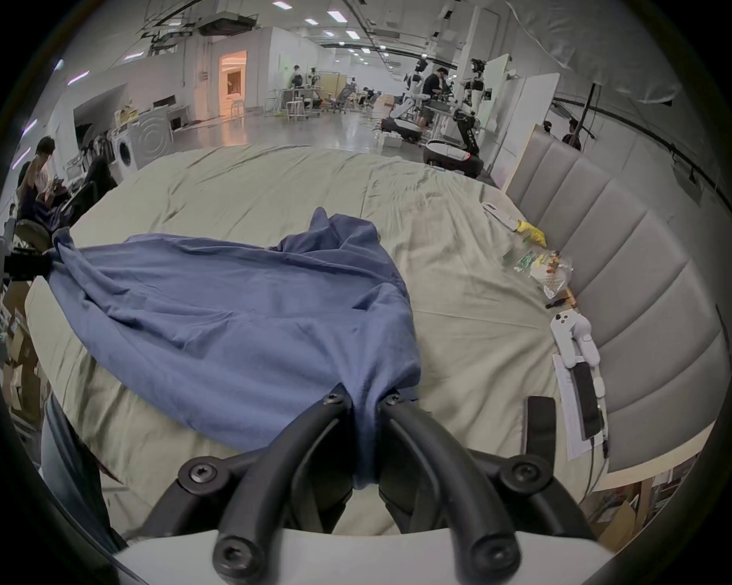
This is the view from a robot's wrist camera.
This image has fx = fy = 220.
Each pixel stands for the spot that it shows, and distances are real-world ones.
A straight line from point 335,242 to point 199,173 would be 661 millimeters long.
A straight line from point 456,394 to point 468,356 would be 65 millimeters long.
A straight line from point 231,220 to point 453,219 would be 539 millimeters long.
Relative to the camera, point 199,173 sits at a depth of 546 millimeters.
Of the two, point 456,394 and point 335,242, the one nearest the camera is point 456,394.
